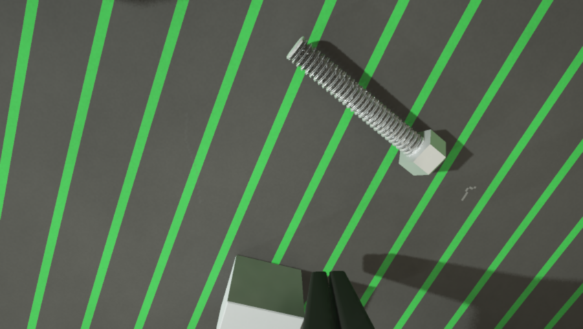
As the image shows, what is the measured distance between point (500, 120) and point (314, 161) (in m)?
0.06

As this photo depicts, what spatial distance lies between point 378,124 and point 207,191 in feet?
0.20

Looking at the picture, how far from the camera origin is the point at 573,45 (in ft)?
0.37

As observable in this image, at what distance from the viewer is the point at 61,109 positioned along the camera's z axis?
116mm

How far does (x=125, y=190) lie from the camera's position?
12.7cm

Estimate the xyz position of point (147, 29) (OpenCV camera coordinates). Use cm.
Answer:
(-4.2, -4.0, 10.8)

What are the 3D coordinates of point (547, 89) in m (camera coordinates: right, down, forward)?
(0.082, -0.024, 0.118)

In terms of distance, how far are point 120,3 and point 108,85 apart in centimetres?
2.4

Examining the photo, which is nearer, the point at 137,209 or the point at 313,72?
the point at 313,72

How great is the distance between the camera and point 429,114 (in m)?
0.12

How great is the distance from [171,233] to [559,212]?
0.14 m

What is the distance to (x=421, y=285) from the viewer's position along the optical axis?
0.473ft

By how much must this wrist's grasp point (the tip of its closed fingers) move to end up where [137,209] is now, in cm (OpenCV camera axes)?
(-6.6, -2.2, 0.8)

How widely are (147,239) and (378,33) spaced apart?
10.6 cm

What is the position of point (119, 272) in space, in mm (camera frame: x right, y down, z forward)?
(-65, 41, 138)

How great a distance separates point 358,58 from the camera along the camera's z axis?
4.44 inches

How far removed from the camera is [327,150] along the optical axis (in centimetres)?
12.3

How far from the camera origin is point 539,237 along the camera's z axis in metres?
0.14

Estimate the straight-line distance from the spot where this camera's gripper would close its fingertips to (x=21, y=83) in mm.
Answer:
114

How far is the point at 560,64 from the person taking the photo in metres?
0.12

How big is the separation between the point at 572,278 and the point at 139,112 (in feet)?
0.57
